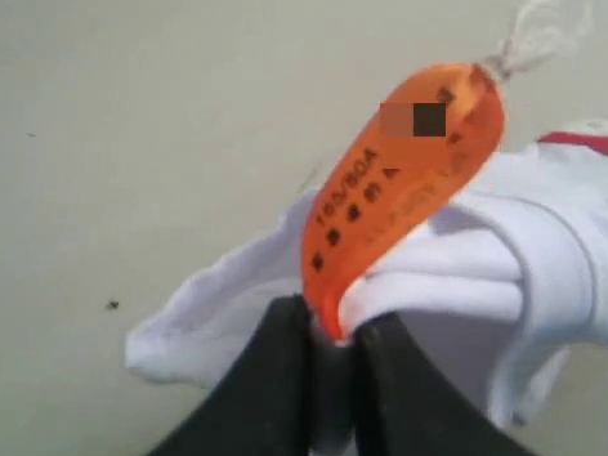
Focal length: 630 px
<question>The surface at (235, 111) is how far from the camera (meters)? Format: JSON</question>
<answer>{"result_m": 0.526}</answer>
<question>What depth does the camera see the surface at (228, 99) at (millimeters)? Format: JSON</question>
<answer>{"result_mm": 531}</answer>
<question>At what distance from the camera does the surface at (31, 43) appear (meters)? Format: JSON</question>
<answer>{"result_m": 0.591}</answer>
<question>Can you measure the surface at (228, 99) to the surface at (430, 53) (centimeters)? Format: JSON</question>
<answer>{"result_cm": 17.2}</answer>
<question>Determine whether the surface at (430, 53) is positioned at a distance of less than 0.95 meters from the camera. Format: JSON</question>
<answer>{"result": true}</answer>
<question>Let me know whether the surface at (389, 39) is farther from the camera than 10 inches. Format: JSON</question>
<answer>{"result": true}</answer>
